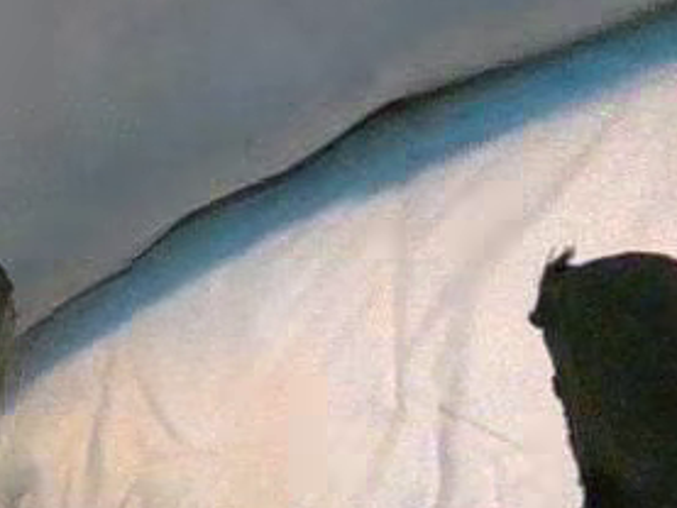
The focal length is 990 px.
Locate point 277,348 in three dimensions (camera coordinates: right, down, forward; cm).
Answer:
(-1.8, 2.6, 27.8)

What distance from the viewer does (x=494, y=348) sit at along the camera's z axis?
25.2 centimetres

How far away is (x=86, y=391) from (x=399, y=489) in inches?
4.31

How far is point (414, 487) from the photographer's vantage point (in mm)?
238

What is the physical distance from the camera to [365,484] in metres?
0.24

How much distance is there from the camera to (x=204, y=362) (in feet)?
0.94

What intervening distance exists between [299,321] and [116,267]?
0.07 metres

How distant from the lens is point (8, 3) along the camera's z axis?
0.25m

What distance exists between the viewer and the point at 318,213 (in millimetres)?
299

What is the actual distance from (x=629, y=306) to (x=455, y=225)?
18.7 cm

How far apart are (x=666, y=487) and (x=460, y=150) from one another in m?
0.22

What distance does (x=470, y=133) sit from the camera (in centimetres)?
29.6

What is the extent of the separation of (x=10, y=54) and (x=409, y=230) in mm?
120

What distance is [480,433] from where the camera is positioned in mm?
238

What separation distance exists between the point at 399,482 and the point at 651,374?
0.527 feet

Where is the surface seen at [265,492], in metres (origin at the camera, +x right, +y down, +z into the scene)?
(-0.019, 0.060, 0.254)

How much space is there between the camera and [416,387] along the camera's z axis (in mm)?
253

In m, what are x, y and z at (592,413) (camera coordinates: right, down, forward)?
(0.022, 0.014, 0.094)

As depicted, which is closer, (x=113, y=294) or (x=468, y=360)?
(x=468, y=360)
